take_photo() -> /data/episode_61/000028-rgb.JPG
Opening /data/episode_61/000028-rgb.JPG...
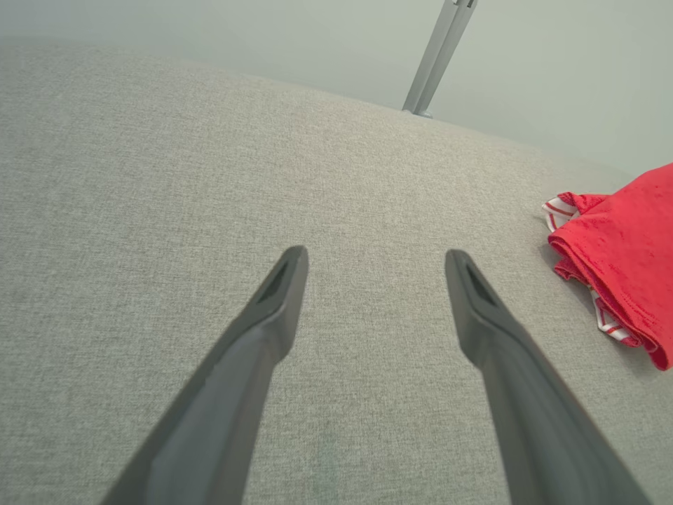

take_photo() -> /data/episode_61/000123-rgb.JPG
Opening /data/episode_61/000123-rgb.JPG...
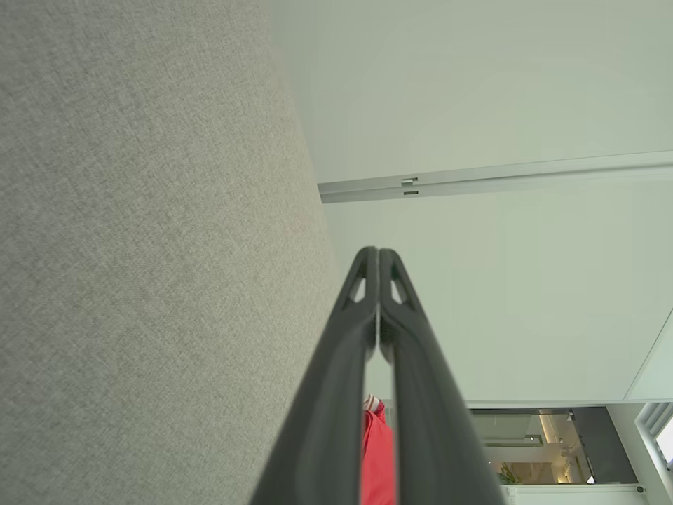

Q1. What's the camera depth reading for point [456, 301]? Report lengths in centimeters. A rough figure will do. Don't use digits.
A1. ninety-four centimetres

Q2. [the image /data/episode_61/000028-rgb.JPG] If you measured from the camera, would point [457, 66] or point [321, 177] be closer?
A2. point [321, 177]

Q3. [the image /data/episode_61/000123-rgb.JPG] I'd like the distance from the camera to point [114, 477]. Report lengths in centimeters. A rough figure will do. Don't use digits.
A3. sixteen centimetres

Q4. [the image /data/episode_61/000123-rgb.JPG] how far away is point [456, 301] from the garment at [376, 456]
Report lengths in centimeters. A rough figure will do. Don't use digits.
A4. fifty-one centimetres

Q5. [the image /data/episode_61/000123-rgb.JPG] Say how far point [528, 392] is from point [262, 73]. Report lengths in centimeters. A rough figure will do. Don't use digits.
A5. one hundred twenty-seven centimetres

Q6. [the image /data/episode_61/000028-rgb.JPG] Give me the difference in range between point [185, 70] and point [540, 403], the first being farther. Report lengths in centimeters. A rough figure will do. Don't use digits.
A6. thirty centimetres

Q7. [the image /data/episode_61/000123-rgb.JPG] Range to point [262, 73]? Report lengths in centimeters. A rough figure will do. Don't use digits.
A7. twenty-nine centimetres

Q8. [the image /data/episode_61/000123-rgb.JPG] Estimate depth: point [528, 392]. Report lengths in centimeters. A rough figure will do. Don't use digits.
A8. one hundred twelve centimetres

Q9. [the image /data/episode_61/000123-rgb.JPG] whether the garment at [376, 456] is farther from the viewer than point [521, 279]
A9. no

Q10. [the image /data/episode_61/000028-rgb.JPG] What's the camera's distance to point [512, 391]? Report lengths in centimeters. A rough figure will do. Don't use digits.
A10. seven centimetres

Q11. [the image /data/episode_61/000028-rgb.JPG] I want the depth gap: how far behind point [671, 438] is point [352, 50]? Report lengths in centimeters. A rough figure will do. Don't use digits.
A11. forty centimetres

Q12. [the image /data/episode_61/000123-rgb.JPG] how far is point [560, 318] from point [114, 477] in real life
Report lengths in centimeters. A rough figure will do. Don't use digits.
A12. one hundred five centimetres

